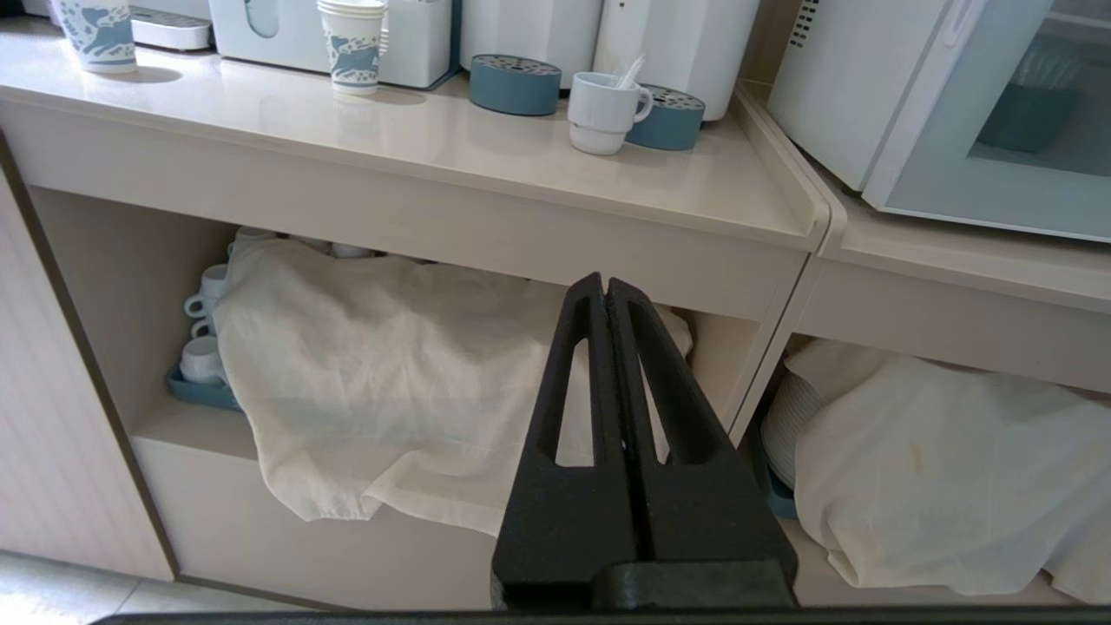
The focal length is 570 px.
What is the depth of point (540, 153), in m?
0.611
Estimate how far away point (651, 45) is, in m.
0.731
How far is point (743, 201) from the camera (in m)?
0.578
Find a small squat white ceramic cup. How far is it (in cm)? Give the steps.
Pixel: (202, 365)
Edge pixels: (194, 338), (206, 384)
Span in the image = √((206 − 194)² + (384 − 338)²) = 48 px
Real span ≈ 7.5 cm
Depth = focal length × real span ÷ span in the image = 570 × 7.5 ÷ 48 = 89.1 cm
